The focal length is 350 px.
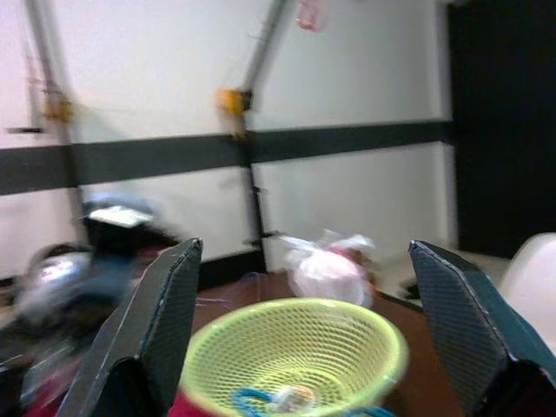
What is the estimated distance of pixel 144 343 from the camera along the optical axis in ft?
0.219

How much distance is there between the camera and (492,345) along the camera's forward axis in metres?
0.069

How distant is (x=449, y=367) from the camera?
87mm

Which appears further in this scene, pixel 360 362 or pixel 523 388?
pixel 360 362

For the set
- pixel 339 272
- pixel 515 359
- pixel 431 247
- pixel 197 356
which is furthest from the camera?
pixel 339 272

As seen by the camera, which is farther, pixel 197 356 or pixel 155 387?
pixel 197 356

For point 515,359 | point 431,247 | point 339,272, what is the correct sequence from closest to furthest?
point 515,359 < point 431,247 < point 339,272

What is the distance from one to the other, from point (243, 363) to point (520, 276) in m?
0.843

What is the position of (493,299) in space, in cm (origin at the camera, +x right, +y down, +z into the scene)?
(4.6, 2.1, 7.5)

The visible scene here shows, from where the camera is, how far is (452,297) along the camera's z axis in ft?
0.276

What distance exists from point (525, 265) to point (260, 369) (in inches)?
32.87

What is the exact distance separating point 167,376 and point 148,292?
0.018 metres

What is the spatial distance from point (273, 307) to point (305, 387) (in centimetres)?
14.1

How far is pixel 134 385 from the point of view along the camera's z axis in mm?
66

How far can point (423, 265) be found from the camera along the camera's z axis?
0.335 feet

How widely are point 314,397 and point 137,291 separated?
0.532 m

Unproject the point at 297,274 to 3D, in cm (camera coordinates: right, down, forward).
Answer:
(4.8, 16.0, 79.4)

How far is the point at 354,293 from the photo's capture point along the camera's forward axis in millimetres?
739

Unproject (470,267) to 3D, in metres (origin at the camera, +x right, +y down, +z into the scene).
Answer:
(0.048, 0.016, 0.086)

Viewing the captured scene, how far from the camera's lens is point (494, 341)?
0.068 m

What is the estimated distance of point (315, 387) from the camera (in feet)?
1.792

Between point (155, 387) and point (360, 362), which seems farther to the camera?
point (360, 362)
